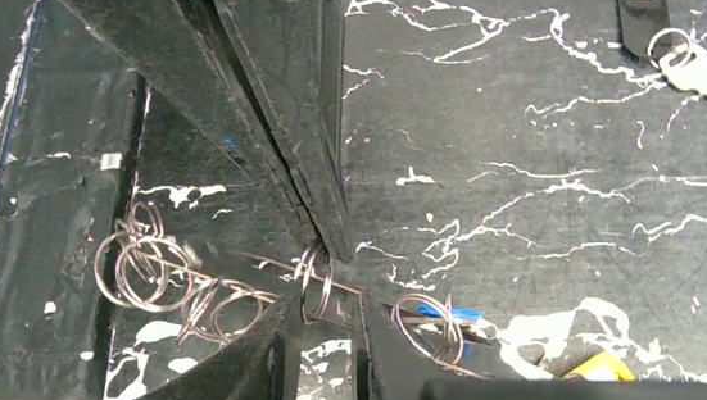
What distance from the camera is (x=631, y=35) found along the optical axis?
0.868 feet

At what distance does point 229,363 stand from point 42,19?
0.292 metres

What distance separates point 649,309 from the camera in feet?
0.719

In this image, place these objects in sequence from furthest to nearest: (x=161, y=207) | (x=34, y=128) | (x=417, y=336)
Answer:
(x=34, y=128) → (x=161, y=207) → (x=417, y=336)

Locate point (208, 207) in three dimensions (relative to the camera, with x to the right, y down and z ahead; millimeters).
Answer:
(-66, 4, 255)

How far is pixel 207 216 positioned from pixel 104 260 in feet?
0.169

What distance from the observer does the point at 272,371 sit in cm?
9.2

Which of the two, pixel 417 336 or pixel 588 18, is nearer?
pixel 417 336

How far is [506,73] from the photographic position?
0.266m

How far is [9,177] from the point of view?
0.272 metres

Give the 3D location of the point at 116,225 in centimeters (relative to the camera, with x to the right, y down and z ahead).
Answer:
(-11.1, 1.2, 25.8)

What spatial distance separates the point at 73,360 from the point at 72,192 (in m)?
0.080

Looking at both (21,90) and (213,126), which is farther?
(21,90)

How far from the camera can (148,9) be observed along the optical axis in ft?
0.344

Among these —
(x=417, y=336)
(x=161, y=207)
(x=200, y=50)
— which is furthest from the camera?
(x=161, y=207)

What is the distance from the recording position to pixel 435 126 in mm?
259

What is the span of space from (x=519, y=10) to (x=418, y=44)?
52 mm

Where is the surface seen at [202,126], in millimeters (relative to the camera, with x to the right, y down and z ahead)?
(-34, -16, 125)

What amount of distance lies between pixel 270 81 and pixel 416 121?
5.86 inches

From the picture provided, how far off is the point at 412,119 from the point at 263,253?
3.62 inches

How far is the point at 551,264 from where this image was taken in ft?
0.754

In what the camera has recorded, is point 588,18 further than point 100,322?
Yes

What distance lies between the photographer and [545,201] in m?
0.241
